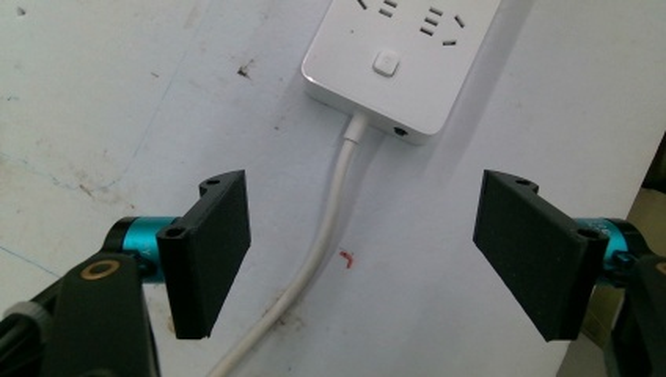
Prompt: is the camera less than 40 centimetres away from the spot at pixel column 63, row 223
1. Yes
2. No
Response: 1. Yes

Prompt: Estimate the camera's range to the spot at pixel column 217, row 333.
1. 7 centimetres
2. 12 centimetres
3. 4 centimetres
4. 21 centimetres
Response: 4. 21 centimetres

Prompt: Would you say the spot at pixel column 46, row 107 lies more than 50 centimetres from where the camera is?
1. Yes
2. No
Response: 2. No

Prompt: Distance of the spot at pixel column 233, row 71 from the lens?
1. 22 centimetres
2. 10 centimetres
Response: 1. 22 centimetres

